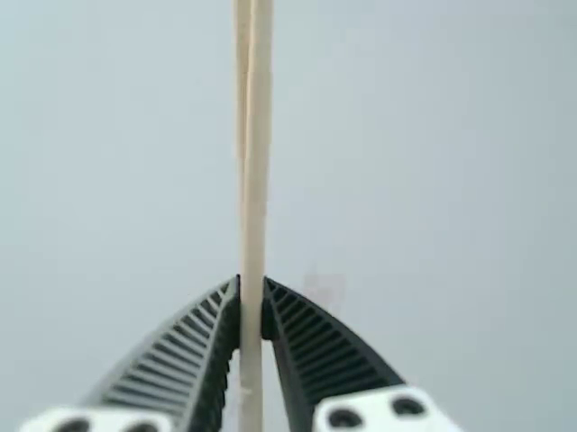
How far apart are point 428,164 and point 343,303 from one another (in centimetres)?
17.0

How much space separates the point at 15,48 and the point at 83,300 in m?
0.22

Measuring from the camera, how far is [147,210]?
14.70 inches

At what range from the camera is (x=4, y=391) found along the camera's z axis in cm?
35.2

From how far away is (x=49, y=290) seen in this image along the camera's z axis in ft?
1.17

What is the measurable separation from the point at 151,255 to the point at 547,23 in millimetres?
441

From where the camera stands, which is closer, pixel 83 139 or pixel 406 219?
pixel 83 139

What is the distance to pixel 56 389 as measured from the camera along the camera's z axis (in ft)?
1.17

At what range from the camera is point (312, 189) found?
0.42 metres

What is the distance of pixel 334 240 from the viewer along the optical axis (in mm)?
426

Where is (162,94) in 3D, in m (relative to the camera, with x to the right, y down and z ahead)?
(-0.116, -0.113, 0.375)

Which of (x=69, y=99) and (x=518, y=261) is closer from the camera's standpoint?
(x=69, y=99)

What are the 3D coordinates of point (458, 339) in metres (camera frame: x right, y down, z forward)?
(0.185, 0.135, 0.447)

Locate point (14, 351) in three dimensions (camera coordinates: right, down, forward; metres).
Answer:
(-0.238, 0.118, 0.354)

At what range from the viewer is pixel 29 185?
35.5 centimetres

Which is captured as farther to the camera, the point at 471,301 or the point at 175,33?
the point at 471,301

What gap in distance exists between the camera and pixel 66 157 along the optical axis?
355mm

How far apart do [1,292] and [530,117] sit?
52.7 cm

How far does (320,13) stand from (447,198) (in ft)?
0.73

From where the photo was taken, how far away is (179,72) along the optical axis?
37.5cm

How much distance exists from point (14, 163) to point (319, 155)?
276mm
